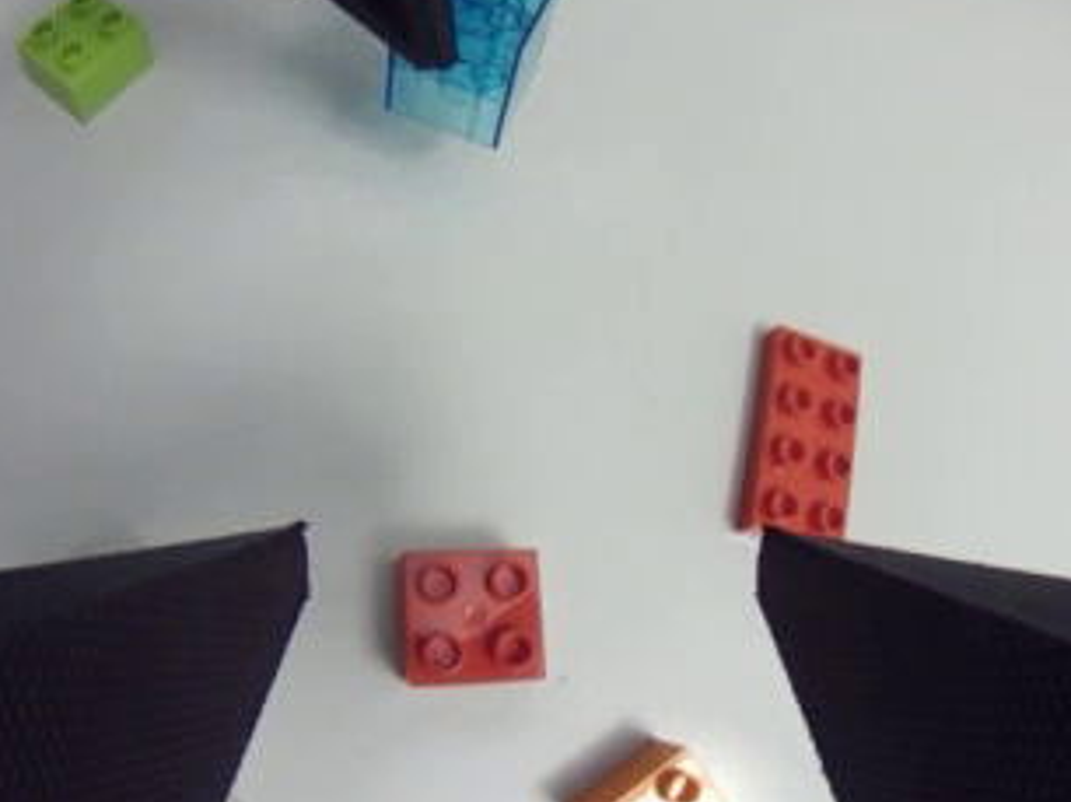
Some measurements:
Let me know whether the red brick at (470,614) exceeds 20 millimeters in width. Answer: yes
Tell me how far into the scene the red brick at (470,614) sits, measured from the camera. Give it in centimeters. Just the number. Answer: 17.2
